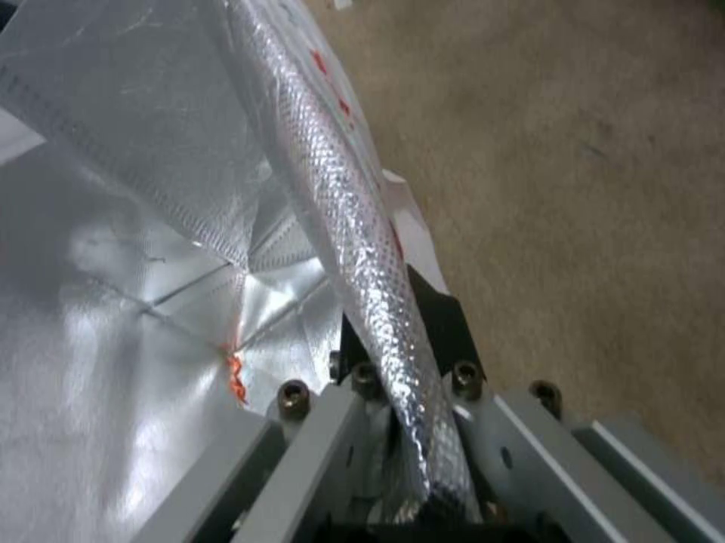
**Please report the distance between the lens and the point at (714, 363). Answer in centimetres.**
~45.1 centimetres

**The point at (592, 179) is how far from the camera in centimetres?**
~61.7 centimetres

**Is the distance from the camera to the point at (534, 43) smaller than the distance from the camera to the point at (593, 231)?**
no

**If you stretched a string from the point at (593, 231) straight to the point at (614, 43), how long would it be in centimetres?**
~40.6 centimetres

**So how far away from us is the point at (614, 43) in this picture in centimetres?**
~76.0 centimetres

**Find the distance between the point at (714, 363) and the point at (592, 179). Answer in centimetres.**
~26.9 centimetres

**Is the point at (568, 357) more distant from the camera than 30 centimetres?**
yes

**Length of the straight line joining the point at (534, 43) and the point at (568, 357) in centimetres?**
~59.0 centimetres

